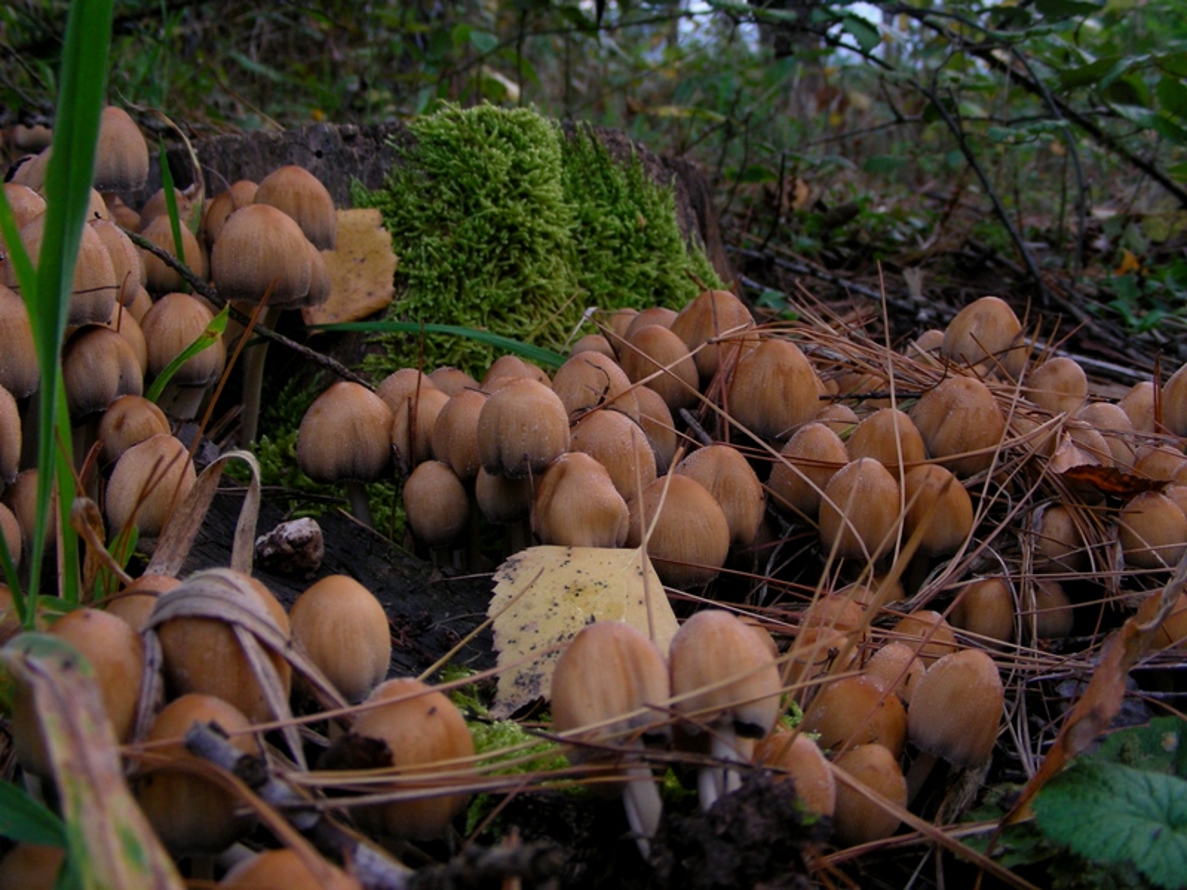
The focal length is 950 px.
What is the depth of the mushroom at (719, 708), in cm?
15.3
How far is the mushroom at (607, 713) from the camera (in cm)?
15.2
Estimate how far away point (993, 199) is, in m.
0.588
